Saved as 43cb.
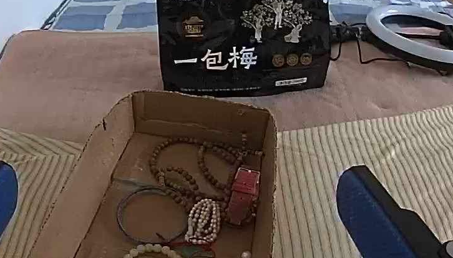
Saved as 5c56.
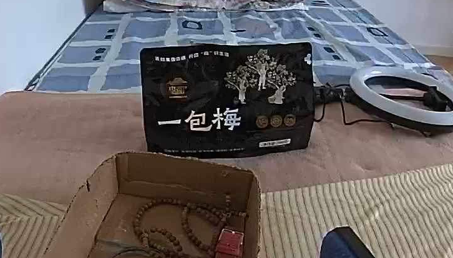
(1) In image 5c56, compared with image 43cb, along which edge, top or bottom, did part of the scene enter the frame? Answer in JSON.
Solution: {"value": "top"}
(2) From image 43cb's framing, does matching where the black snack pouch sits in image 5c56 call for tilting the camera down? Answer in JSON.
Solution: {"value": "no"}
